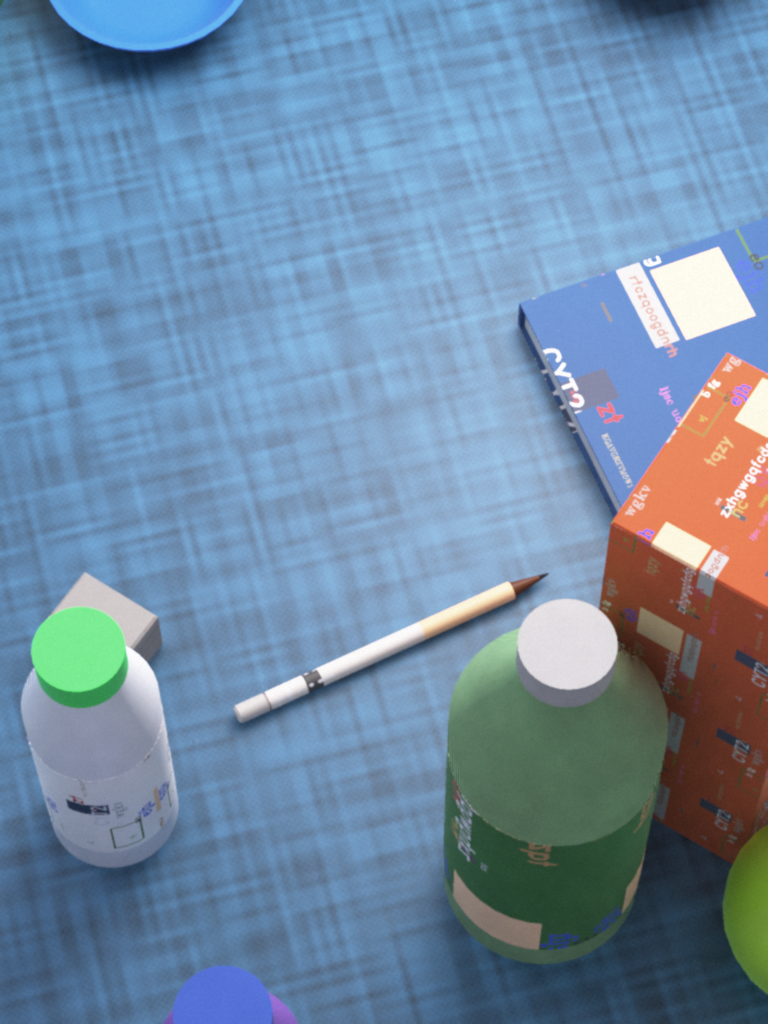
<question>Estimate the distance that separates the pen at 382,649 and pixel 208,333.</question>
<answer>156 millimeters.</answer>
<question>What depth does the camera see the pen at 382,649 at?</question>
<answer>1072 millimeters.</answer>
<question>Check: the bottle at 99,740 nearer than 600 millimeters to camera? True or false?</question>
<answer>False.</answer>
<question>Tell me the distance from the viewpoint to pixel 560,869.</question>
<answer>941 millimeters.</answer>
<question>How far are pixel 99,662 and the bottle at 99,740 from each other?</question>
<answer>34 millimeters.</answer>
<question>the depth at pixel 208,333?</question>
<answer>1144 millimeters.</answer>
